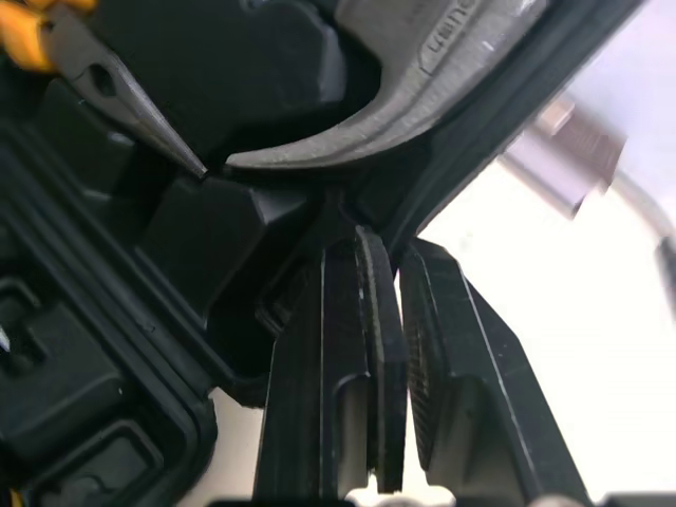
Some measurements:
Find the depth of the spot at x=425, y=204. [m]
Its depth is about 0.086 m.
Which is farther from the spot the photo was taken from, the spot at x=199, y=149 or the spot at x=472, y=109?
Farther: the spot at x=199, y=149
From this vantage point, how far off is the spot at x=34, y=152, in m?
I'd estimate 0.119 m.
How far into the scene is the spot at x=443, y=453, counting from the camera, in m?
About 0.065 m from the camera.
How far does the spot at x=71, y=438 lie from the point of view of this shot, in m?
That's 0.100 m.
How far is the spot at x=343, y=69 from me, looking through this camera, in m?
0.083 m or so.
